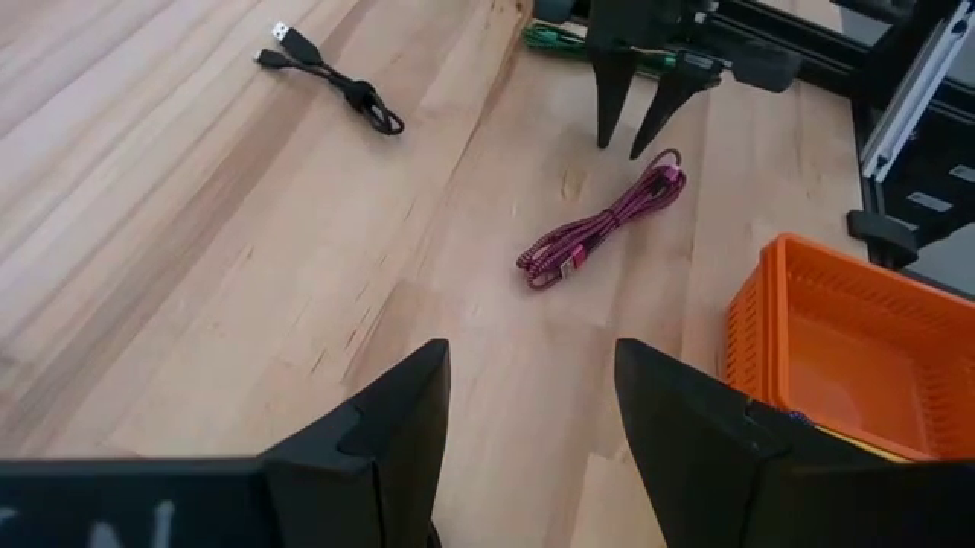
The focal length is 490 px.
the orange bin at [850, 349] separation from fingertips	31.9 cm.
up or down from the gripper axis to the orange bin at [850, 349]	Down.
